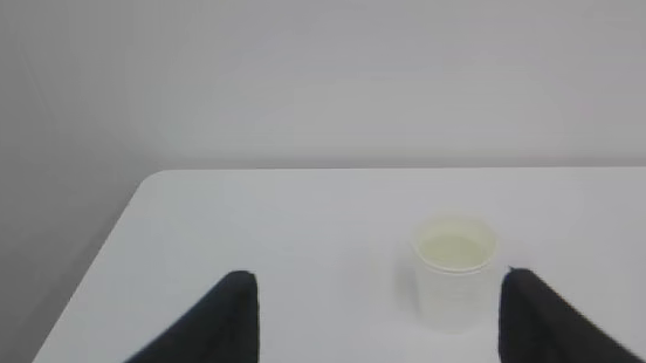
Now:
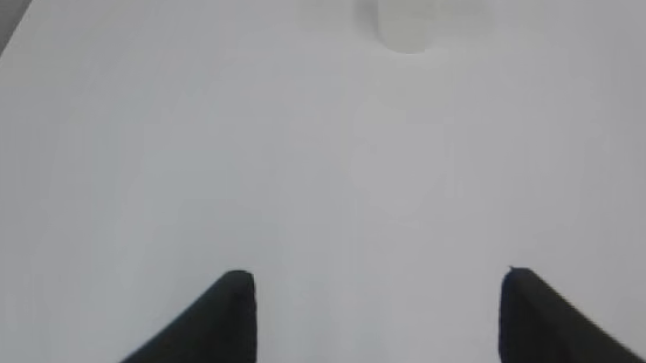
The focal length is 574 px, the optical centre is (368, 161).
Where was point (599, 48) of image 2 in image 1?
out of view
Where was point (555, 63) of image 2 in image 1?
hidden
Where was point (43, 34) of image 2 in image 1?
[84, 322]
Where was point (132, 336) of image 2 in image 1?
out of view
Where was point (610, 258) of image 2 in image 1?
out of view
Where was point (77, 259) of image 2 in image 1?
out of view
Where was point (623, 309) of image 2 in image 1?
out of view
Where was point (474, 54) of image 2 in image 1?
hidden
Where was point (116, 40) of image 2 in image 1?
[153, 327]
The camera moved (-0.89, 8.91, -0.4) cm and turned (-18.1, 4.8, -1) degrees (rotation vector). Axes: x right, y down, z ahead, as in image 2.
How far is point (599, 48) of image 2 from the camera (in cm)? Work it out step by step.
In image 1: out of view, so can't triangulate
Depth ≈ 54.9 cm
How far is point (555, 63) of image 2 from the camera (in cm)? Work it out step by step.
In image 1: hidden, so can't triangulate
Depth ≈ 53.4 cm
